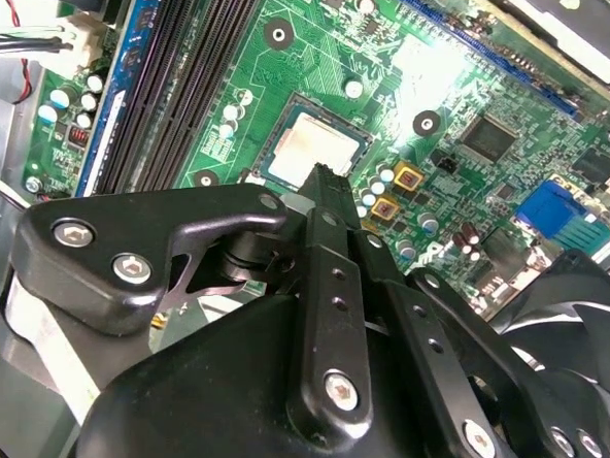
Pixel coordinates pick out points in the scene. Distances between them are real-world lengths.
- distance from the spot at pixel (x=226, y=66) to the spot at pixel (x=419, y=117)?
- 8.7 centimeters
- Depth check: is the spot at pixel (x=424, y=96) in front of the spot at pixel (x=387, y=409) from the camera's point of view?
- no
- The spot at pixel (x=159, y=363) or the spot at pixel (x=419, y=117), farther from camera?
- the spot at pixel (x=419, y=117)
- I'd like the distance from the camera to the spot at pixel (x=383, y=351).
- 8.7 centimeters
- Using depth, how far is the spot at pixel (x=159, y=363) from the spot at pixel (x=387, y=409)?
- 4.1 centimeters
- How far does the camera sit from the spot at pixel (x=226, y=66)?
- 16.8 centimeters
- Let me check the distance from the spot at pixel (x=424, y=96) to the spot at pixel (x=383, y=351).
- 12.7 centimeters
